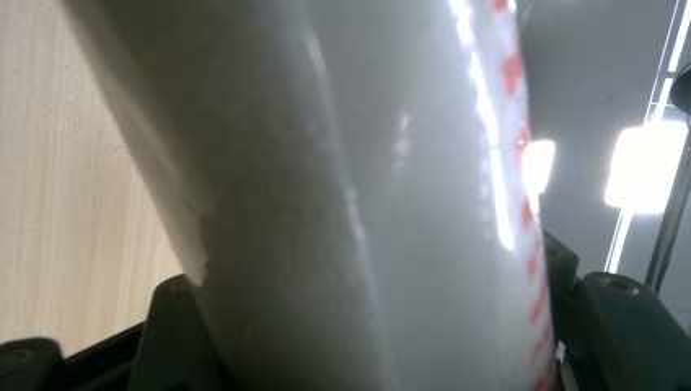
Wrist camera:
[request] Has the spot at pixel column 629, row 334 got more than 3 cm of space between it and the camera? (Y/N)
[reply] Y
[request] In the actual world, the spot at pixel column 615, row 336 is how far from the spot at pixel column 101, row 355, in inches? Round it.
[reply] 4 in
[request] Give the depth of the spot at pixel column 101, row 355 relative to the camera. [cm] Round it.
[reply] 7 cm
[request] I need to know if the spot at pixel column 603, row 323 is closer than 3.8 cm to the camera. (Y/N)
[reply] N
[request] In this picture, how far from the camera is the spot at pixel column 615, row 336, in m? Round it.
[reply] 0.06 m
